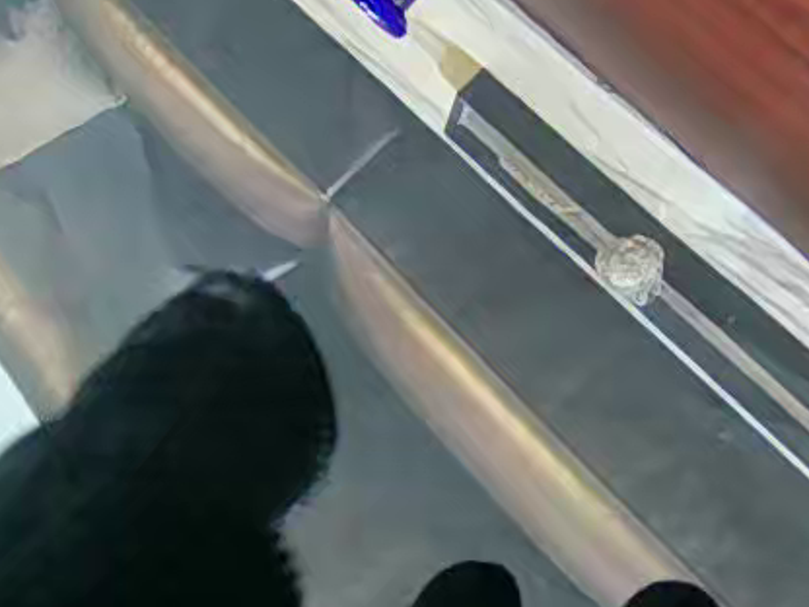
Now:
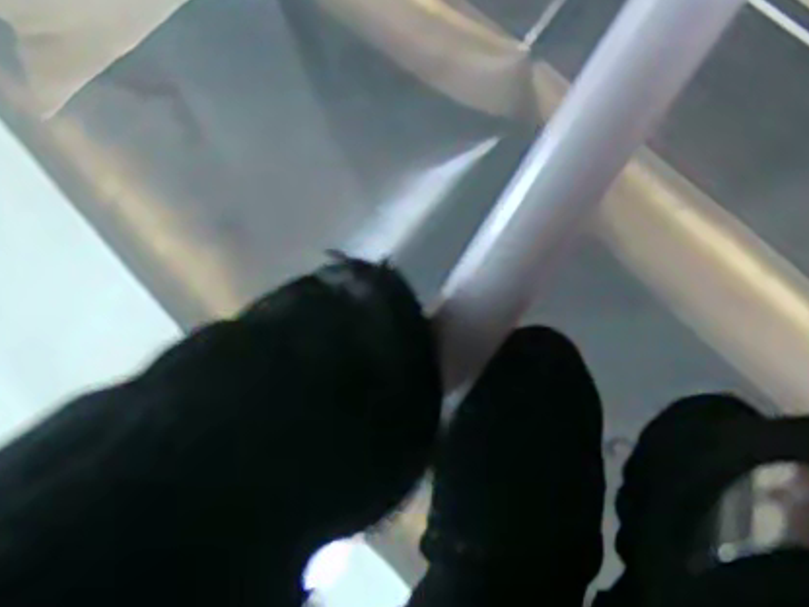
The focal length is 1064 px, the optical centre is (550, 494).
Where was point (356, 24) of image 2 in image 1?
[199, 165]
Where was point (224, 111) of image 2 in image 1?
[84, 217]
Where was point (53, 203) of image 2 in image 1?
out of view
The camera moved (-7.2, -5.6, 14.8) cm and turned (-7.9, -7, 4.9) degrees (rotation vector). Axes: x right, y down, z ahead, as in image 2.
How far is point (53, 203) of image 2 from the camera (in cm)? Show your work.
In image 1: out of view, so can't triangulate
Estimated depth ≈ 60.3 cm
